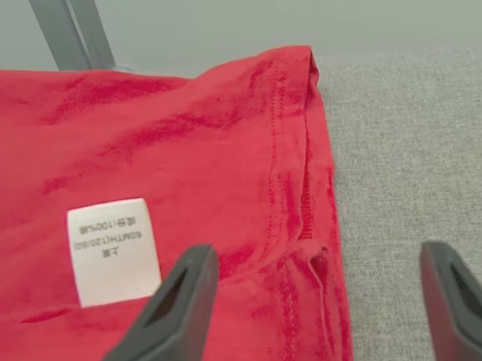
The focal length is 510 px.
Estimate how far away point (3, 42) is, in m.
0.65
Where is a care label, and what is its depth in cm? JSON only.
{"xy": [114, 249], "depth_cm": 16.4}
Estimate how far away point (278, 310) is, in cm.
15.8
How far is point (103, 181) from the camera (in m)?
0.23
